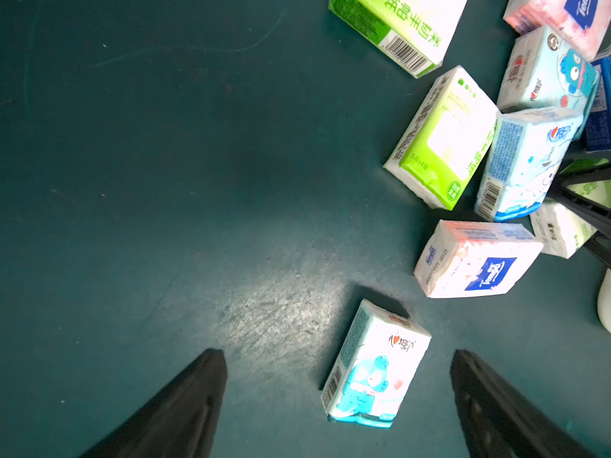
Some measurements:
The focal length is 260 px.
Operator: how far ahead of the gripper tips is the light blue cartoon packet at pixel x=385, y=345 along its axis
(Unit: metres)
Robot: 0.056
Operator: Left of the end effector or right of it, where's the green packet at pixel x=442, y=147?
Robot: right
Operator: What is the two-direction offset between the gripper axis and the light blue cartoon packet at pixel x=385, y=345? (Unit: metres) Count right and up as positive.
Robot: 0.030, -0.058
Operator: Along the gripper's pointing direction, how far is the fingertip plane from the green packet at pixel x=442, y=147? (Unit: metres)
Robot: 0.103
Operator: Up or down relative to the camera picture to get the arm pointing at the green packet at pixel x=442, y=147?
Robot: up
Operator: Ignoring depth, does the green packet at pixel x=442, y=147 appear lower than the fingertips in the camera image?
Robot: no
